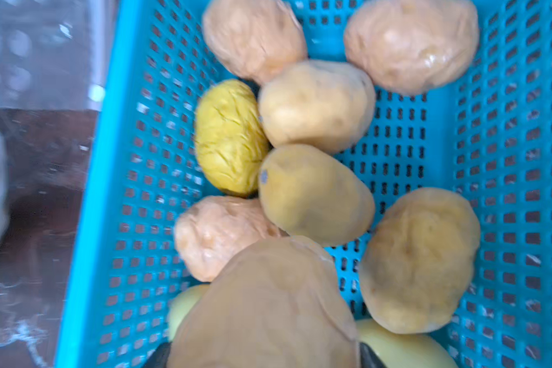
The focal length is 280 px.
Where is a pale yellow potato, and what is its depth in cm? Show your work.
Location: (417, 262)
Edge pixels: (385, 327), (455, 193)
Apparent size = √((455 - 385)² + (327 - 193)²) = 151 px
Physical size ≈ 8.8 cm
Distance = focal length × physical size / apparent size = 280 × 8.8 / 151 = 16.3 cm
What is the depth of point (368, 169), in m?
0.23
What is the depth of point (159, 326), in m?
0.21
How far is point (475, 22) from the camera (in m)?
0.18
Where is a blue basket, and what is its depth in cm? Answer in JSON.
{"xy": [526, 137], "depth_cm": 15.7}
